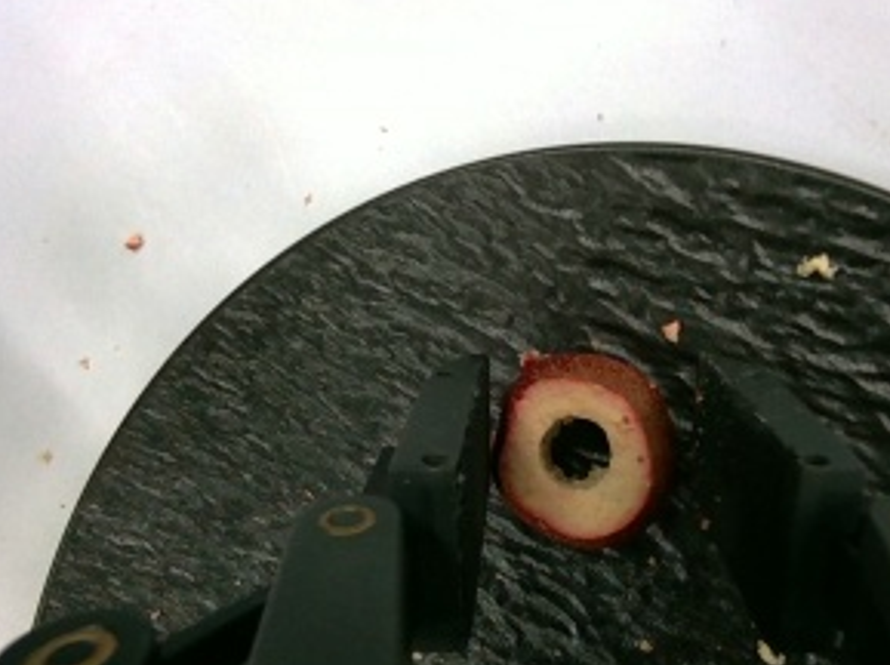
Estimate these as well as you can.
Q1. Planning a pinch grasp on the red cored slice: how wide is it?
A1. 0.022 m.

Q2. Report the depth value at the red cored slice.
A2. 0.097 m.

